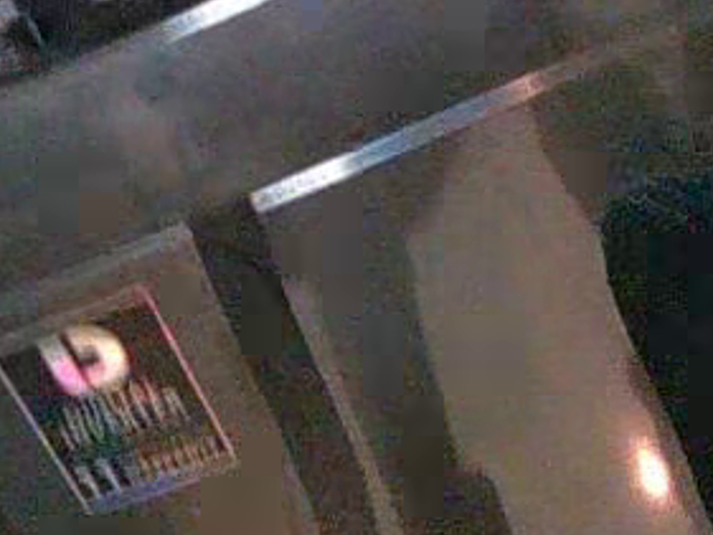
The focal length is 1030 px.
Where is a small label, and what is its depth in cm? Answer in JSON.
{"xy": [110, 404], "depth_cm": 28.2}
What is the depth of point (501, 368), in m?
0.29
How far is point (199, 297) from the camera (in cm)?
27.1
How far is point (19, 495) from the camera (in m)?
0.29
